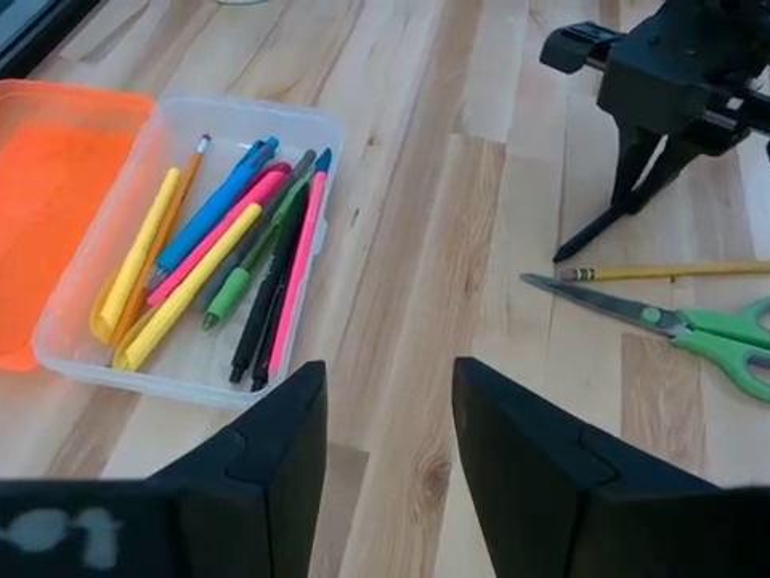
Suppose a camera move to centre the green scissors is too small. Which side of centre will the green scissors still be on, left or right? right
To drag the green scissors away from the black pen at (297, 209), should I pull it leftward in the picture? no
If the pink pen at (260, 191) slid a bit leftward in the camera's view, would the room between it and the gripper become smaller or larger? larger
